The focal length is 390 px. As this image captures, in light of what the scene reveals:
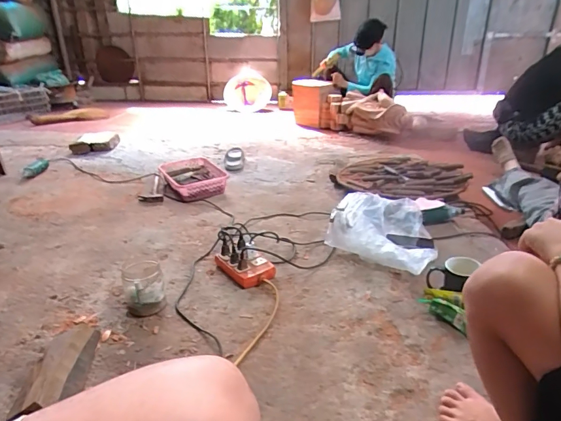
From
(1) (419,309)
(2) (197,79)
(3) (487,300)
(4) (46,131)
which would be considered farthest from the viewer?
(2) (197,79)

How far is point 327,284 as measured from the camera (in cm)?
102.9

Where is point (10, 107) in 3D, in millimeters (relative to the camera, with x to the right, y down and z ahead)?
(-1539, -586, 2248)

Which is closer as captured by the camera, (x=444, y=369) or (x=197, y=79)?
(x=444, y=369)

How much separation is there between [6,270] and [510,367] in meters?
1.184

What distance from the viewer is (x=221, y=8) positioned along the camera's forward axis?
2.120m

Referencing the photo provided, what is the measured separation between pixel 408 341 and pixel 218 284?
0.491 metres

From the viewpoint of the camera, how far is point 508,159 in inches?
64.58

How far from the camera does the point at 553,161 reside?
1.496 metres

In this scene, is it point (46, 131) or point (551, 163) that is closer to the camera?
point (551, 163)

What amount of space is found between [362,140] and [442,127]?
463mm

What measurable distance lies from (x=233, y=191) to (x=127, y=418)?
123.0cm

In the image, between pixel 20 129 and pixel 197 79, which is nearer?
pixel 20 129

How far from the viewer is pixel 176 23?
2208mm

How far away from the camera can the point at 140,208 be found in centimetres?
145.5

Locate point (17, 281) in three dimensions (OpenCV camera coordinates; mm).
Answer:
(-690, 186, 1035)

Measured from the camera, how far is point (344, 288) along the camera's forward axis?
1009 mm

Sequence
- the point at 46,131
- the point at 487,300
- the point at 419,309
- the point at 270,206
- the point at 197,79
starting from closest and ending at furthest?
the point at 487,300
the point at 419,309
the point at 270,206
the point at 46,131
the point at 197,79

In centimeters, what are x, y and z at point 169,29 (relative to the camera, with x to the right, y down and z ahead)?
(-62.5, -101.7, 221.3)

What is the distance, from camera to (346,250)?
1153 mm

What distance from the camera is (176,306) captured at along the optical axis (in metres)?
0.946

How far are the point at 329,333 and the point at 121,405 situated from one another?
53.7 centimetres

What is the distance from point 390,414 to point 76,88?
2646 mm
